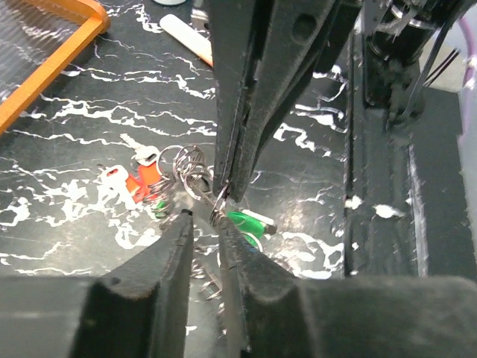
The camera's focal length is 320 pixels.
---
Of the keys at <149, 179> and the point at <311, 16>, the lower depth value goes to the point at <311, 16>.
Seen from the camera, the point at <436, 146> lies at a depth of 383 mm.
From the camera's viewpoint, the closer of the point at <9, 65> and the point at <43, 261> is the point at <43, 261>.
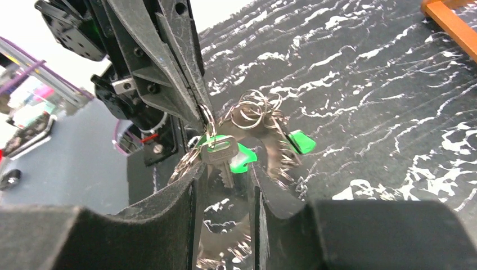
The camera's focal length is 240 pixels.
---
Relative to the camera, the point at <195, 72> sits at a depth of 154 mm.
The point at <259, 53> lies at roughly 510 mm from the camera.
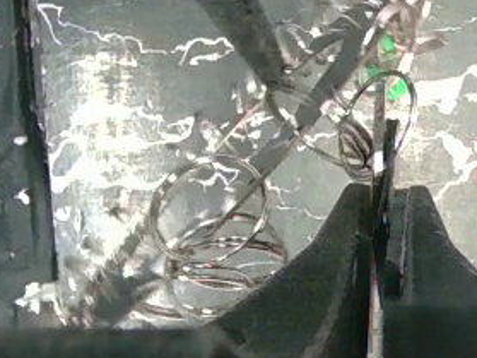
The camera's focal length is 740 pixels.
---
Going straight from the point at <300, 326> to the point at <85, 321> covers 309 mm.
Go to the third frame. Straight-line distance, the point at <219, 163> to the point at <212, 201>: 18 mm.
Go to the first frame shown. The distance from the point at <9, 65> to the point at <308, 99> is 369 mm.
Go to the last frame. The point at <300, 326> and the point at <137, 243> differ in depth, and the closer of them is the point at <300, 326>.
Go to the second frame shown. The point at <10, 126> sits 888 mm from the camera.
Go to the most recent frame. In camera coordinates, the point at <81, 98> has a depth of 362 mm.
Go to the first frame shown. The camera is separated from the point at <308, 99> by 395 mm.
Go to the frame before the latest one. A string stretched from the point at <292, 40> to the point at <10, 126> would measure 1041 mm.
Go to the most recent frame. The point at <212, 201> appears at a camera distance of 367 mm.
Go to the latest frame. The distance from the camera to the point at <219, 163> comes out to 363 mm.
